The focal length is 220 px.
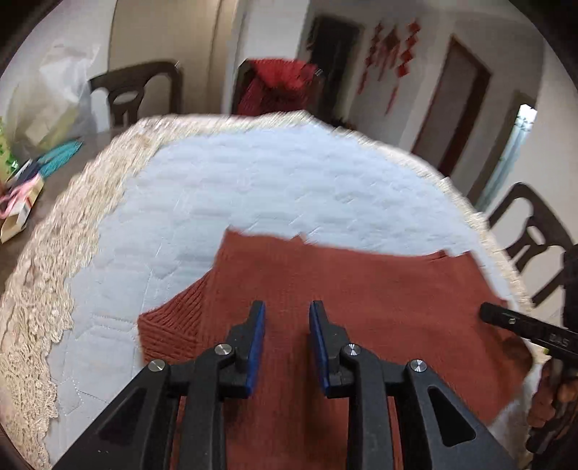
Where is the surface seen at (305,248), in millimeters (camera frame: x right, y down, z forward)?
(16, 0, 181)

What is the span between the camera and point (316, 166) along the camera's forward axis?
1.056ft

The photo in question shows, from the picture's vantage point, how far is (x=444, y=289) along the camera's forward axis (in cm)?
17.7

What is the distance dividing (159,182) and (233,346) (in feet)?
0.765

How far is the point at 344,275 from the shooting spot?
17.1 centimetres

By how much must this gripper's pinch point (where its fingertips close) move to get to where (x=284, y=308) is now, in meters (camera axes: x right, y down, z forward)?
(-0.001, 0.003, 0.009)

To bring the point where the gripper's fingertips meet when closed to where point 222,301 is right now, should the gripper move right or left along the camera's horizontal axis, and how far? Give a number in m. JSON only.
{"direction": "left", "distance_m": 0.040}

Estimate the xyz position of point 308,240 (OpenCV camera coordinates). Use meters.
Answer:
(0.021, -0.007, 0.207)

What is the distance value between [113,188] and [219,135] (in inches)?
8.44

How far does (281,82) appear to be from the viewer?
730 mm

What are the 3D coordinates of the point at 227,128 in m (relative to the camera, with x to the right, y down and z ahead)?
(-0.116, -0.240, 0.387)

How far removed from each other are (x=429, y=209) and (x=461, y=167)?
9.572ft

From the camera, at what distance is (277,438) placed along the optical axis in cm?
8.4

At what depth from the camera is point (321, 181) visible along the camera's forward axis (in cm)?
29.1

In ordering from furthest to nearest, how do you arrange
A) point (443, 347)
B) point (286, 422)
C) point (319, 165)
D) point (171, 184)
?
1. point (319, 165)
2. point (171, 184)
3. point (443, 347)
4. point (286, 422)

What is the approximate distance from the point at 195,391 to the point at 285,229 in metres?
0.172

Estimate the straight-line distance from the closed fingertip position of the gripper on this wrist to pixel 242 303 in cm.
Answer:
2.7

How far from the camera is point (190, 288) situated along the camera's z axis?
0.140m

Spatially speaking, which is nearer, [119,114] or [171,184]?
[171,184]

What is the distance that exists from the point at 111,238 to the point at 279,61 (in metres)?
0.995

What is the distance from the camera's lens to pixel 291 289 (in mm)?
151

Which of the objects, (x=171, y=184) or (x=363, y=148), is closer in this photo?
(x=171, y=184)

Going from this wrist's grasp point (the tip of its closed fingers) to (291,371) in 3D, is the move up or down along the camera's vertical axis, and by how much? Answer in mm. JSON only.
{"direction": "down", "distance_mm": 34}

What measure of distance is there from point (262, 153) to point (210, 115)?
30.82 inches

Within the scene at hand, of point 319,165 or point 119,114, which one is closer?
point 319,165

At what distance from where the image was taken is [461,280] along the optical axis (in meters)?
0.191

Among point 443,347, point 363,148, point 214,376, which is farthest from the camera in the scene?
point 363,148
